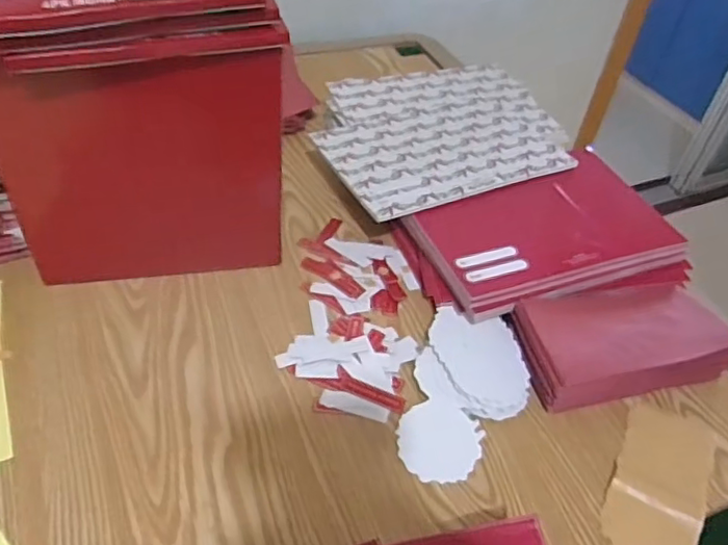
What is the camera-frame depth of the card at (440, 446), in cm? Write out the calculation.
Opposite edges: (396, 433), (484, 433)
True size across the view ≈ 7.2 cm
Size in pixels = 484 - 396 = 88 px
Focal length ≈ 630 px
Distance = focal length · true size / size in pixels = 630 · 7.2 / 88 = 51.5 cm
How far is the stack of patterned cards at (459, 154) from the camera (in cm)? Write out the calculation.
Opposite edges: (327, 161), (536, 101)
True size across the view ≈ 26.0 cm
Size in pixels = √((536 - 327)² + (161 - 101)²) = 217 px
Distance = focal length · true size / size in pixels = 630 · 26.0 / 217 = 75.5 cm
